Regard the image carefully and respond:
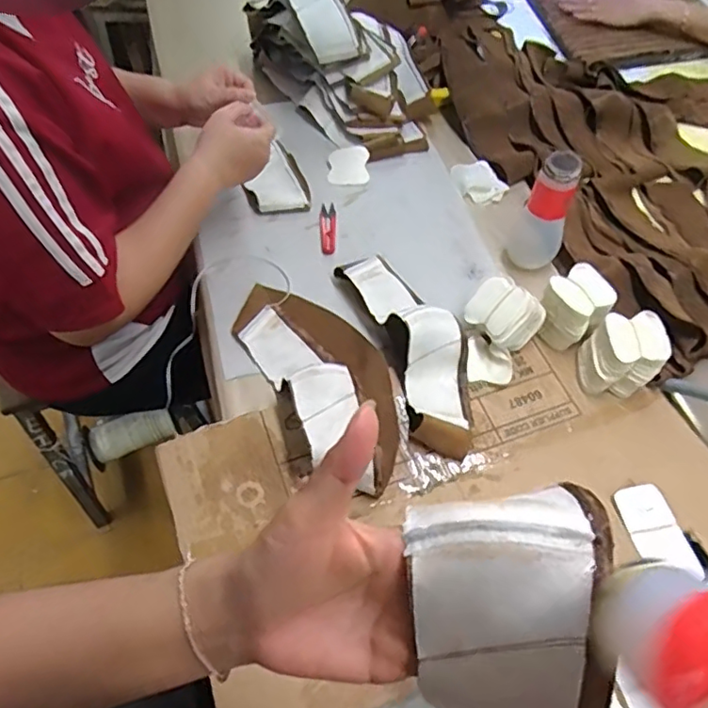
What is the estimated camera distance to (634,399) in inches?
28.01

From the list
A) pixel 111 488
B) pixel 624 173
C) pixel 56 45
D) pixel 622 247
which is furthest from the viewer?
pixel 111 488

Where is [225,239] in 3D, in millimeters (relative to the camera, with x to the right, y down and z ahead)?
(-188, -168, 854)

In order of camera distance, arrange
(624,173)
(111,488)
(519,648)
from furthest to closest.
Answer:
(111,488), (624,173), (519,648)

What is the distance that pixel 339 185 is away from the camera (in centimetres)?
90.8

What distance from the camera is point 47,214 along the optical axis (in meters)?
0.57

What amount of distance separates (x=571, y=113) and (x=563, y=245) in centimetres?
27.8

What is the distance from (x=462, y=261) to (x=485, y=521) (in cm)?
63.0

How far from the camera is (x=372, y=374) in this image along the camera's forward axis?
2.327 ft

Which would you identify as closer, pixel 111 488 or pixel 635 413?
pixel 635 413

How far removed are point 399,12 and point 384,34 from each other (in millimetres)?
132

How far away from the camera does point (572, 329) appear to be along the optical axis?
27.97 inches

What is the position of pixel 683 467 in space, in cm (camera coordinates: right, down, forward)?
(37.2, 12.8, 65.7)

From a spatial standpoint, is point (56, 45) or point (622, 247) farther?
point (622, 247)

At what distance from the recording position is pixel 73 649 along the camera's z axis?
28.8 cm

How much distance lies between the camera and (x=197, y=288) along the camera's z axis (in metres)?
0.82

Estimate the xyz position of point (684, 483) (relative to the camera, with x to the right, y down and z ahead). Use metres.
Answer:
(0.365, 0.143, 0.643)

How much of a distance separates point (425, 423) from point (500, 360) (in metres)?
0.15

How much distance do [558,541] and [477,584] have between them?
0.124 ft

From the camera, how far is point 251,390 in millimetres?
724

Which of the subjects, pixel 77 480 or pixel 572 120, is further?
pixel 77 480

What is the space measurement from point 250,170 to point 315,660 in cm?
62.3

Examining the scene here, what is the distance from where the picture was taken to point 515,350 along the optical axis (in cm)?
74.0
